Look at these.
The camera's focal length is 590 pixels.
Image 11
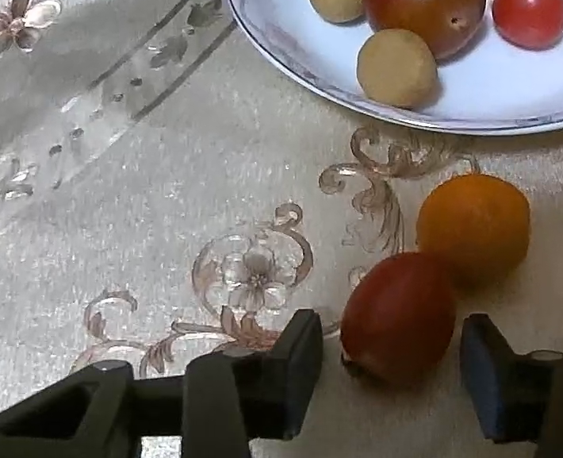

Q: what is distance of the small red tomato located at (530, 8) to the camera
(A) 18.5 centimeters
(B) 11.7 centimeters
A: A
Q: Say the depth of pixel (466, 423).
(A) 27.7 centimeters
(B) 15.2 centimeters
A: B
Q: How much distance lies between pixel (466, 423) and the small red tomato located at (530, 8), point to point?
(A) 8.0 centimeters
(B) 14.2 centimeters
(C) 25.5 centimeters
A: B
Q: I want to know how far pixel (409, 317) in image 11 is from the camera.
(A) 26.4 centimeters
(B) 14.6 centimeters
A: B
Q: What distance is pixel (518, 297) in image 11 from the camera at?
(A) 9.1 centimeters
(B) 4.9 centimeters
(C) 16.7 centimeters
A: C
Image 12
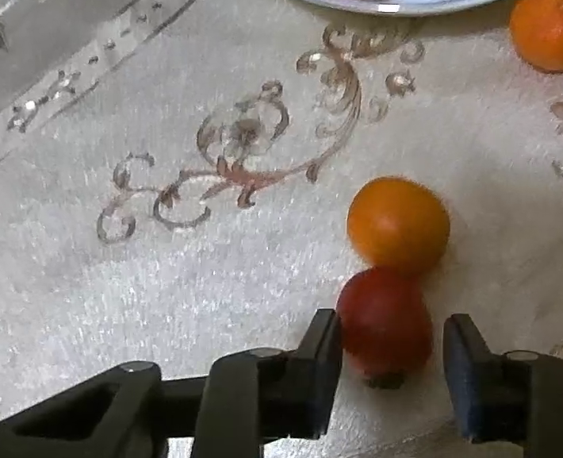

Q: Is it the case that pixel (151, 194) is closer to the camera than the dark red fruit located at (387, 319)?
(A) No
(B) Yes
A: A
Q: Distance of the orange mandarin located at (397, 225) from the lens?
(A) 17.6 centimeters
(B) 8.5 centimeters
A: A
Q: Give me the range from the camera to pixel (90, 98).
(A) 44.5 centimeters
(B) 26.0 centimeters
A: B
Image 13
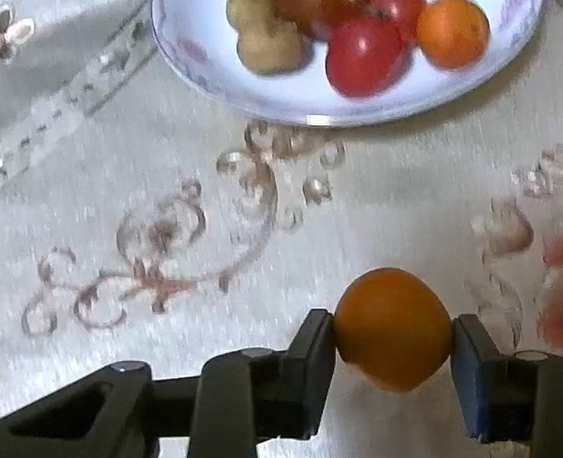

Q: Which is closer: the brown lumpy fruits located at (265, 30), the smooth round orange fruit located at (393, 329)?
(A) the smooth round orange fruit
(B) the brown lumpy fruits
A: A
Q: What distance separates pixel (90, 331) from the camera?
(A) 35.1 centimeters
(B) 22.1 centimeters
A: B
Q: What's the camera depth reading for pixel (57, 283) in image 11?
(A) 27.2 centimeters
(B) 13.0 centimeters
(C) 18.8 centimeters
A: C
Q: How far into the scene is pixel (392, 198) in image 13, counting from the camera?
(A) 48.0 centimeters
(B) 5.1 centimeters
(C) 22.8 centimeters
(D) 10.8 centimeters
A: C
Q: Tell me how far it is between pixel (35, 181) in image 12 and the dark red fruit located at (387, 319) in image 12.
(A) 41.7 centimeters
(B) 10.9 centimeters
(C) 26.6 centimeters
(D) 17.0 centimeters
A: D
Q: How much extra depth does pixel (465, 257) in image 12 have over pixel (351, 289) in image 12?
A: 2.8 centimeters
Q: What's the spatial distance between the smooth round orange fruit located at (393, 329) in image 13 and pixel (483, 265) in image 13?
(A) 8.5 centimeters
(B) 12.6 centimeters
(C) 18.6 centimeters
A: A
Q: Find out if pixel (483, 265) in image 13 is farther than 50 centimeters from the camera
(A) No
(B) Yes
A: A
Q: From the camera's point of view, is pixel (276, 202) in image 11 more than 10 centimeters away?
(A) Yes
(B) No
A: A
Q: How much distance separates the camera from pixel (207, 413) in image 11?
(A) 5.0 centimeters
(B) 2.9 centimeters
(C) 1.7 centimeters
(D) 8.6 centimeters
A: D
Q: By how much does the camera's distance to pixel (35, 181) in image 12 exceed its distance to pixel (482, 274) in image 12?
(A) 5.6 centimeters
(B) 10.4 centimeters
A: A
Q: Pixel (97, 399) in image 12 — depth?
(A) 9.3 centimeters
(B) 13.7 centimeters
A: A
